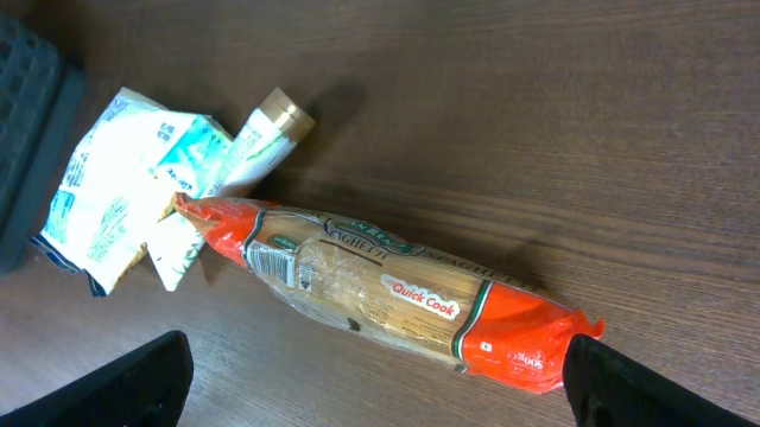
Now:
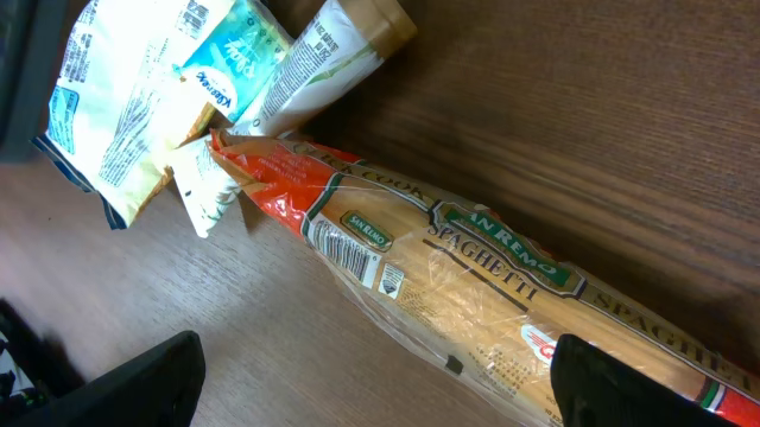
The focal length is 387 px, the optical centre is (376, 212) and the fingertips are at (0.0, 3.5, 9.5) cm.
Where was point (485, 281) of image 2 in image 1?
[356, 254]
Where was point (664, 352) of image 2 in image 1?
[463, 273]
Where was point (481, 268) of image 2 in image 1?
[354, 248]
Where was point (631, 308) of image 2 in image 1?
[450, 257]
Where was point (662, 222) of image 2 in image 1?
[475, 211]
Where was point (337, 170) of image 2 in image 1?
[263, 209]
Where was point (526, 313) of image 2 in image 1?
[382, 267]
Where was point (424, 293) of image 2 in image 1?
[325, 277]
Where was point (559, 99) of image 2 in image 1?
[407, 151]
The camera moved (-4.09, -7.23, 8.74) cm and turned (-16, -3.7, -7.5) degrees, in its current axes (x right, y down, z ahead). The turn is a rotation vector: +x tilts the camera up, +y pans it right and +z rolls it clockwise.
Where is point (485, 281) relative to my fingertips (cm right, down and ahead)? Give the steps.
Match in image 1: (356, 254)
Lens distortion: small
With the camera's turn undone = (356, 254) rotated by (16, 3.7, 7.5) degrees = (383, 144)
Disparity in y = 144 - 281 = -137 px
Pixels from centre = 144 - 212 = -68 px
Depth = (focal length · move down - pixels from centre · move ahead) / disparity = (387 · (-7.23) - (-68) · 8.74) / (-137) = (-2798.01 - (-594.32)) / (-137) = -2203.69 / (-137) = 16.1 cm
Right of the camera = (x - centre x) · depth / focal length = (485 - 376) · 16.1 / 387 = 4.5 cm
Down from the camera = (y - centre y) · depth / focal length = (281 - 212) · 16.1 / 387 = 2.9 cm
Offset = (right, down, depth) - fingertips = (4.5, 2.9, 16.1) - (0.0, 3.5, 9.5) = (4.5, -0.6, 6.6) cm
Between the fingers? no
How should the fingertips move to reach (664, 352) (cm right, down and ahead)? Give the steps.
Match in image 1: (463, 273)
Lens distortion: small
With the camera's turn undone = (463, 273) rotated by (16, 3.7, 7.5) degrees = (487, 177)
Disparity in x = 487 - 664 = -177 px
Pixels from centre = 487 - 376 = 111 px
Depth = (focal length · move right - pixels from centre · move ahead) / disparity = (387 · (-4.09) - 111 · 8.74) / (-177) = (-1582.83 - 970.14) / (-177) = -2552.97 / (-177) = 14.4 cm
Right of the camera ≈ 10.9 cm
Down from the camera ≈ 5.3 cm
Offset = (right, down, depth) - fingertips = (10.9, 5.3, 14.4) - (0.0, 3.5, 9.5) = (10.9, 1.8, 4.9) cm
Between the fingers? no
